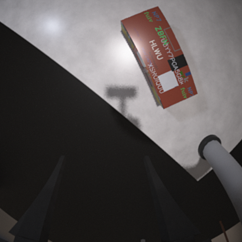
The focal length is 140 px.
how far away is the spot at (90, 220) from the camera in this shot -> Approx. 177.0 cm
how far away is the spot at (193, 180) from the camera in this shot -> Approx. 137.8 cm
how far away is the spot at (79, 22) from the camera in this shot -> Approx. 29.3 cm
